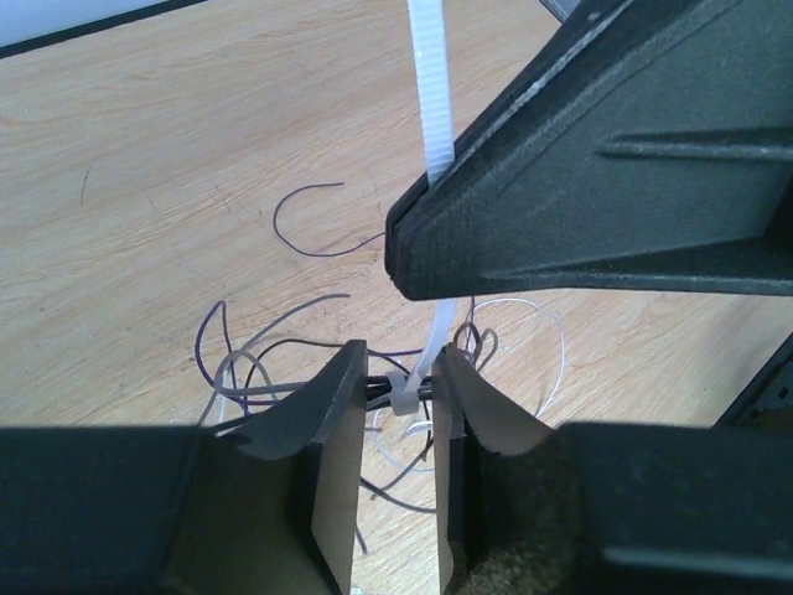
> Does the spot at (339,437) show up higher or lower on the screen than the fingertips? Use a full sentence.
The spot at (339,437) is lower in the image.
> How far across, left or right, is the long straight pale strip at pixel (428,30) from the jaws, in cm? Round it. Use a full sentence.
Laterally, the long straight pale strip at pixel (428,30) lies away from the gripper tips by 1cm to the right.
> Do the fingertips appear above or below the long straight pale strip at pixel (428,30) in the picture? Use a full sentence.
The fingertips appear below the long straight pale strip at pixel (428,30) in the picture.
